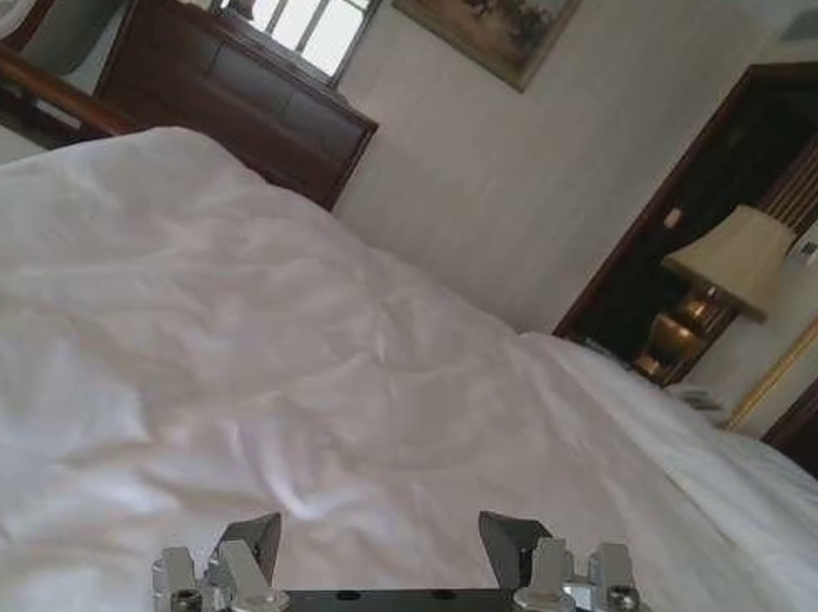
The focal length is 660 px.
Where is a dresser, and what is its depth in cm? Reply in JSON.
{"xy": [185, 67], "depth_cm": 283.9}
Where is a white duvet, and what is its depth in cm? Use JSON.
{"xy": [107, 350], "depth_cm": 46.9}
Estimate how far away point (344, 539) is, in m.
0.45
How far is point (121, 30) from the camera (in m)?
2.77
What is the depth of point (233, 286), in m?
0.76
